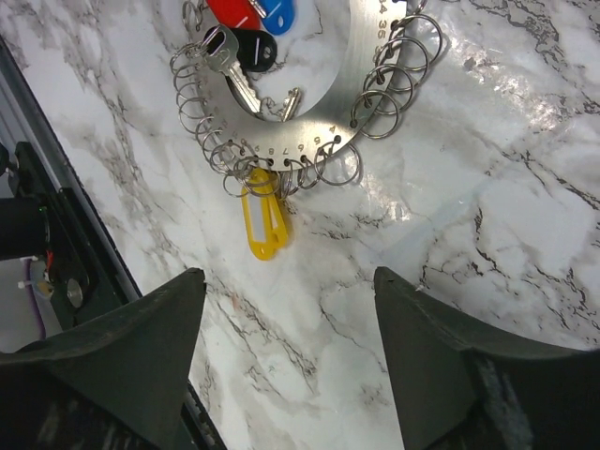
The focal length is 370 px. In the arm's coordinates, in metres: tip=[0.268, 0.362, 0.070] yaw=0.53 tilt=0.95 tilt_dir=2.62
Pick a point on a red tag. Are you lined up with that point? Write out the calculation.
Red tag: pixel (234, 13)
Where the gripper would land if lowered straight down: (350, 256)
Error right in the picture ≈ -0.063 m
Error up in the picture ≈ 0.134 m
Picture right, in the arm's axes = (cos(yaw), sin(yaw)) = (cos(0.53), sin(0.53)) = (0.863, 0.506)
Picture up, in the arm's axes = (-sin(yaw), cos(yaw)) = (-0.506, 0.863)
Move = error right × picture right + error up × picture up = -0.063 × (0.863, 0.506) + 0.134 × (-0.506, 0.863) = (-0.122, 0.084) m
Goal = tip + move = (0.268, 0.362) + (-0.122, 0.084) = (0.146, 0.446) m
Distance to move = √((-0.122)² + 0.084²) = 0.148 m
Lined up (within 0.02 m)? 0.148 ≥ 0.02, so no
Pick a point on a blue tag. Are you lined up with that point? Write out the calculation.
Blue tag: pixel (277, 21)
Where the gripper would land if lowered straight down: (350, 256)
Error right in the picture ≈ -0.039 m
Error up in the picture ≈ 0.127 m
Picture right, in the arm's axes = (cos(yaw), sin(yaw)) = (cos(0.53), sin(0.53)) = (0.863, 0.506)
Picture up, in the arm's axes = (-sin(yaw), cos(yaw)) = (-0.506, 0.863)
Move = error right × picture right + error up × picture up = -0.039 × (0.863, 0.506) + 0.127 × (-0.506, 0.863) = (-0.098, 0.090) m
Goal = tip + move = (0.268, 0.362) + (-0.098, 0.090) = (0.170, 0.452) m
Distance to move = √((-0.098)² + 0.090²) = 0.133 m
Lined up (within 0.02 m)? 0.133 ≥ 0.02, so no
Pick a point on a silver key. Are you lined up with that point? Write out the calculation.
Silver key: pixel (221, 61)
Where the gripper would land if lowered straight down: (350, 256)
Error right in the picture ≈ -0.076 m
Error up in the picture ≈ 0.112 m
Picture right, in the arm's axes = (cos(yaw), sin(yaw)) = (cos(0.53), sin(0.53)) = (0.863, 0.506)
Picture up, in the arm's axes = (-sin(yaw), cos(yaw)) = (-0.506, 0.863)
Move = error right × picture right + error up × picture up = -0.076 × (0.863, 0.506) + 0.112 × (-0.506, 0.863) = (-0.122, 0.058) m
Goal = tip + move = (0.268, 0.362) + (-0.122, 0.058) = (0.146, 0.420) m
Distance to move = √((-0.122)² + 0.058²) = 0.135 m
Lined up (within 0.02 m)? 0.135 ≥ 0.02, so no
